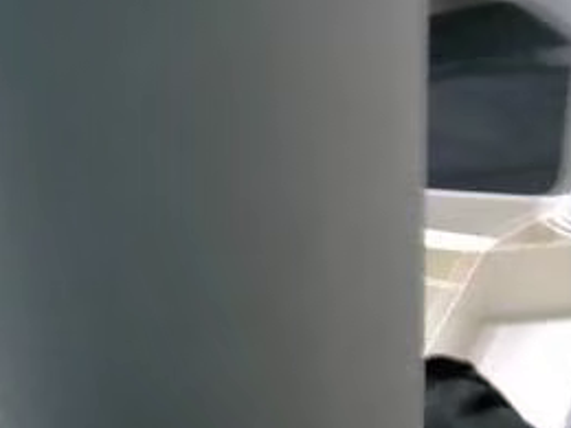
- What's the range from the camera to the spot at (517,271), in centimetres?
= 37
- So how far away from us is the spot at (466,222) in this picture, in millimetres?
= 396
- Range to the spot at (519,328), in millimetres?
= 356
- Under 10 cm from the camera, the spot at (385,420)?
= yes
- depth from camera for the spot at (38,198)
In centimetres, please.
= 5
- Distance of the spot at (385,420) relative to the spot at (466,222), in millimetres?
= 340
